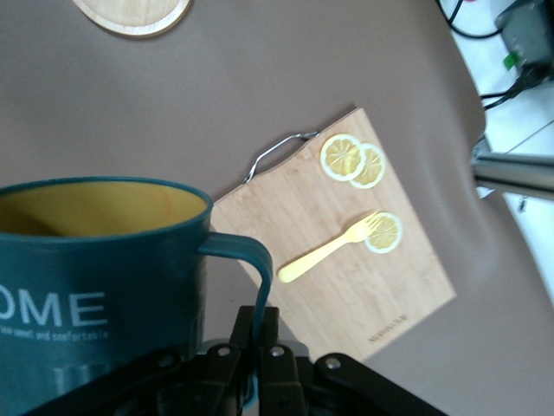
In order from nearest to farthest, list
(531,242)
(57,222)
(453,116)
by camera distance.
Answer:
(57,222) < (453,116) < (531,242)

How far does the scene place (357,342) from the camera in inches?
19.80

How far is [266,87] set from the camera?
407 mm

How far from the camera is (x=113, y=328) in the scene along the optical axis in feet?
0.311

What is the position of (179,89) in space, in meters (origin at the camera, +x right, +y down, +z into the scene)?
(-0.116, -0.142, 0.389)

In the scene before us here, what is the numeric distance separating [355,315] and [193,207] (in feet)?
1.361

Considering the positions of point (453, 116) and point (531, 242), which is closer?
point (453, 116)

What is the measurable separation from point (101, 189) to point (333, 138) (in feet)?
1.043

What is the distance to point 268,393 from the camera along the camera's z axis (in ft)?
0.296

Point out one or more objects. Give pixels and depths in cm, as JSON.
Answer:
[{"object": "teal cup", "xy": [94, 269], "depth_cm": 8.8}]

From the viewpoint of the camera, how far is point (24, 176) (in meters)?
0.375

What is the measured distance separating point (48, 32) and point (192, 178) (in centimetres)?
21.0

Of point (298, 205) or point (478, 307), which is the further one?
point (478, 307)

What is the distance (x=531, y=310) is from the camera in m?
0.582

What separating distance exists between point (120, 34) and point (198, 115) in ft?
0.379

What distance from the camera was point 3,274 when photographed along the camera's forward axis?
0.272 feet

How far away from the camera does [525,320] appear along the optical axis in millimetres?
584

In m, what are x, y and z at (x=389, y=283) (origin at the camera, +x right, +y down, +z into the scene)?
(0.161, 0.105, 0.489)
